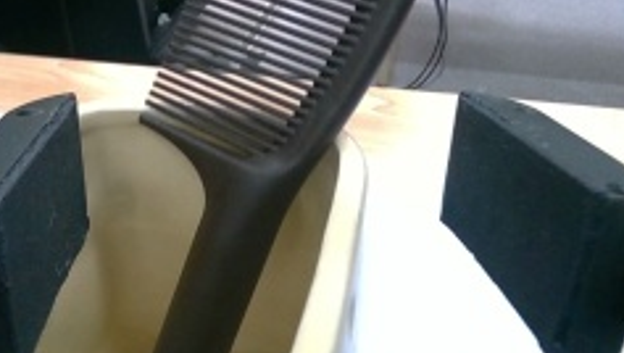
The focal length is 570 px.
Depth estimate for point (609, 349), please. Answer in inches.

3.4 in.

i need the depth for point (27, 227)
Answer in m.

0.076 m.

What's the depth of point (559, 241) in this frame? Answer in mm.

85 mm.

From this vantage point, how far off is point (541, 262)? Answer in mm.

89 mm.

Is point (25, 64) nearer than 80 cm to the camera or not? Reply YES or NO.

YES.

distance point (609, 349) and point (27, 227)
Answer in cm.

8.3 cm.

